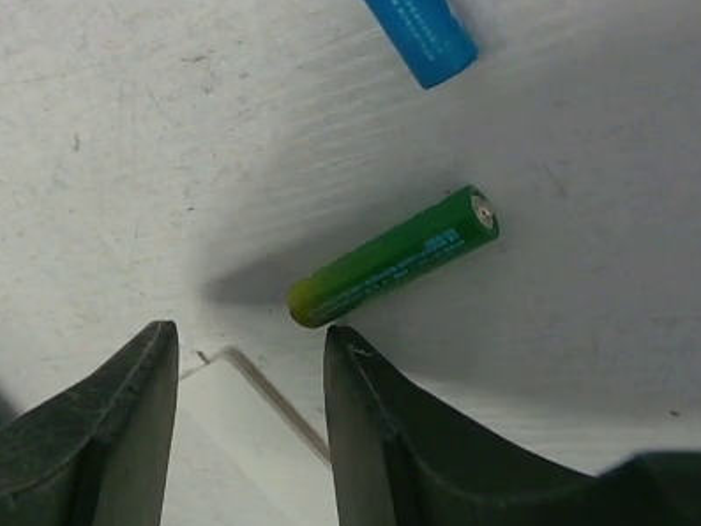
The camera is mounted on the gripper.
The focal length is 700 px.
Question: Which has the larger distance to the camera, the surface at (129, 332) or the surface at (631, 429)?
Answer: surface at (129, 332)

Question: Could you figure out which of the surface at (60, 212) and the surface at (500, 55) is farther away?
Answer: surface at (60, 212)

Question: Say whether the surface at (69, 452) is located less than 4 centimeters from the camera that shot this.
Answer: No

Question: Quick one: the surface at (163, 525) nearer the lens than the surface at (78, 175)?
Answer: No

